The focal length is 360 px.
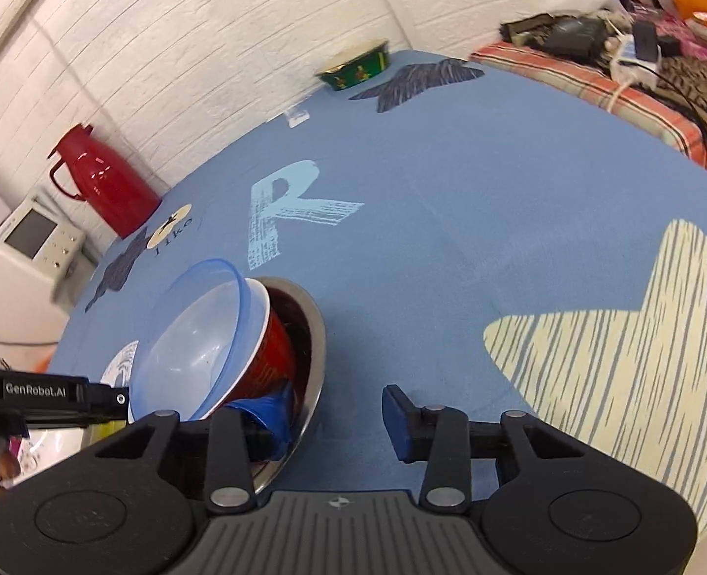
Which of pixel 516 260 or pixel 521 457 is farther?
pixel 516 260

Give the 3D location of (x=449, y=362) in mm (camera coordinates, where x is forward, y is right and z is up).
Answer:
(174, 47, -37)

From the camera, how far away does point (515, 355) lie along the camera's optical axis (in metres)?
0.159

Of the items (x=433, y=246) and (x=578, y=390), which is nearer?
(x=578, y=390)

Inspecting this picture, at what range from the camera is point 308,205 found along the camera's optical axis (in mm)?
354

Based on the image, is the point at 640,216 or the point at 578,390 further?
the point at 640,216

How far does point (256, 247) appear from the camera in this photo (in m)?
0.347

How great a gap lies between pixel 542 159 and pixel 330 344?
8.03 inches

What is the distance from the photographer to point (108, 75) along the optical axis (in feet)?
1.953

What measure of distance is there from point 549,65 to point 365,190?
1.685 ft

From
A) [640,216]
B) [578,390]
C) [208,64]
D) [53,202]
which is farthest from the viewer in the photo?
[53,202]

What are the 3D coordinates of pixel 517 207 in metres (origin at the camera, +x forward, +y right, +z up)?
(0.220, 0.107, 0.053)

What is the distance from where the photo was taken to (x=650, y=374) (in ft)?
0.386

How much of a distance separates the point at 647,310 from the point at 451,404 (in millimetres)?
109

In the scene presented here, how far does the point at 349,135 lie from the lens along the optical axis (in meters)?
0.436

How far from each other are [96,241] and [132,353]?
2.371 feet

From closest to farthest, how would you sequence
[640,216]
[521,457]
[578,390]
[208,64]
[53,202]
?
[521,457] → [578,390] → [640,216] → [208,64] → [53,202]

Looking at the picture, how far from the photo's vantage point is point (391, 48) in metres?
0.705

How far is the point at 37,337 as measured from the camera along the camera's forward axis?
2.315ft

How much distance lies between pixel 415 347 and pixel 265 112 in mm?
747

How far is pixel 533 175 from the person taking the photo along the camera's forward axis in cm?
23.2

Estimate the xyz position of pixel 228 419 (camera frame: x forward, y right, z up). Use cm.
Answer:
(8.3, -3.1, -3.2)

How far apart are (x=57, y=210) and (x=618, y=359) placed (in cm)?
113.8
